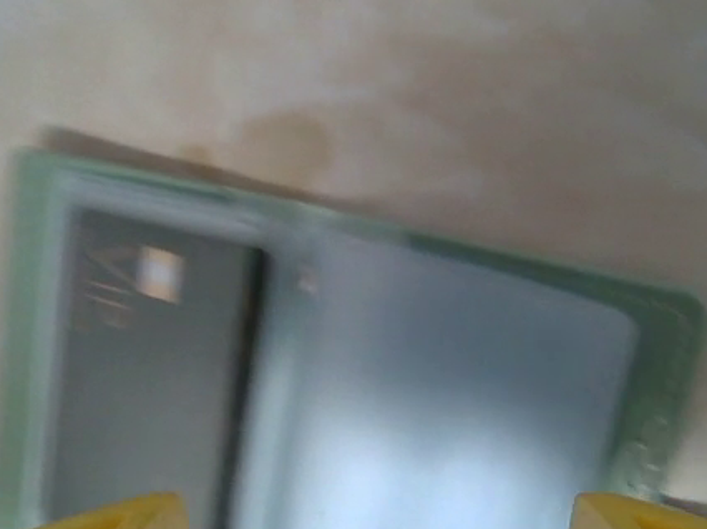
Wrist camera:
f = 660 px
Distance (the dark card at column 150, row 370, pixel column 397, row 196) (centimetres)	7
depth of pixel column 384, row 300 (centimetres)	14
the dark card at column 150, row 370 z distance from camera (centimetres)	15
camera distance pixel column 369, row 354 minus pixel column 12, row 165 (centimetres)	-3
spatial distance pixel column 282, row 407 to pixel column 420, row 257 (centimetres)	5
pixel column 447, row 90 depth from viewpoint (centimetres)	13
